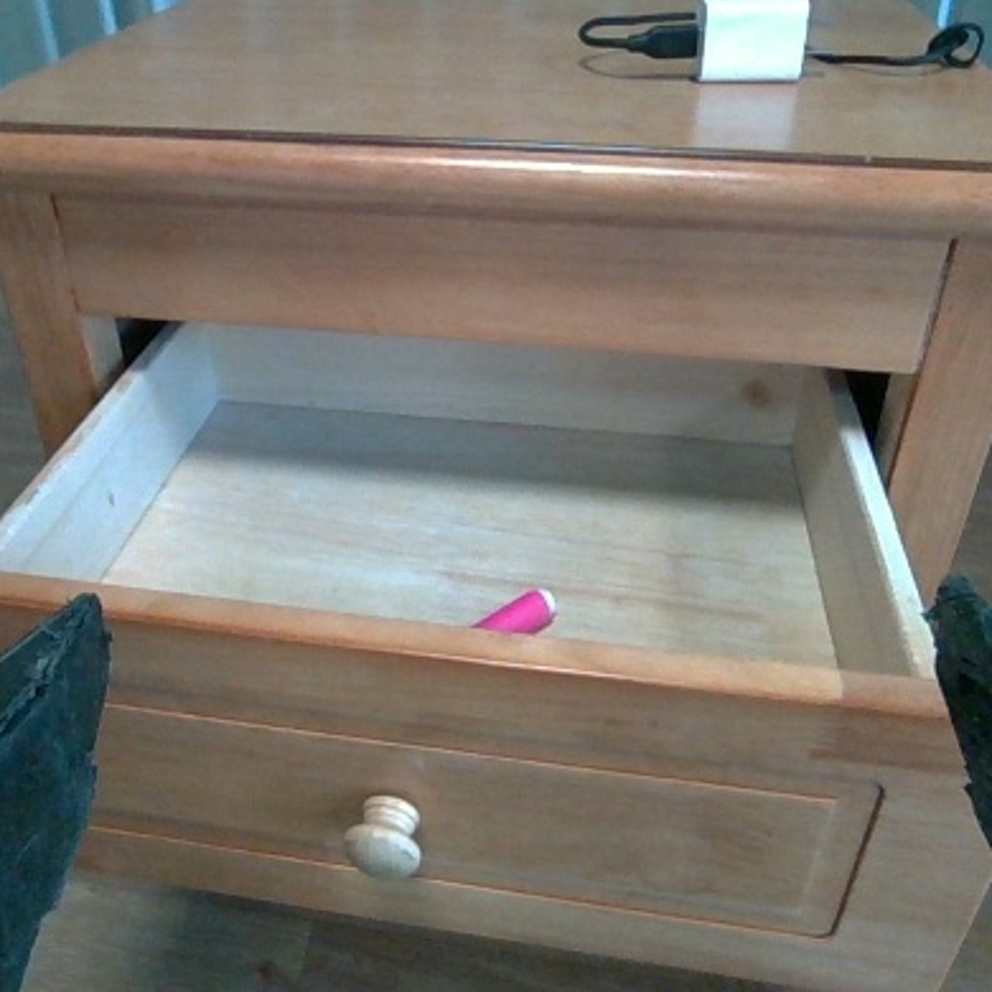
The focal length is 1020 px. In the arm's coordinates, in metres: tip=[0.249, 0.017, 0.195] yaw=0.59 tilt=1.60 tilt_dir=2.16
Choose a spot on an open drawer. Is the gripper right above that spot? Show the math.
Open drawer: pixel (624, 797)
Spot straight below the gripper: below the image
Offset right in the image: about 0.048 m
Offset up in the image: about 0.136 m
Image right, in the arm's axes = (cos(yaw), sin(yaw)) = (cos(0.59), sin(0.59)) = (0.831, 0.556)
Image up, in the arm's axes = (-sin(yaw), cos(yaw)) = (-0.556, 0.831)
Move = offset right * image right + offset up * image up = 0.048 * (0.831, 0.556) + 0.136 * (-0.556, 0.831) = (-0.036, 0.140) m
Target = tip + move = (0.249, 0.017) + (-0.036, 0.140) = (0.213, 0.157) m
Distance to move = sqrt((-0.036)^2 + 0.140^2) = 0.145 m
Lined up (within 0.02 m)? 0.145 >= 0.02, so no
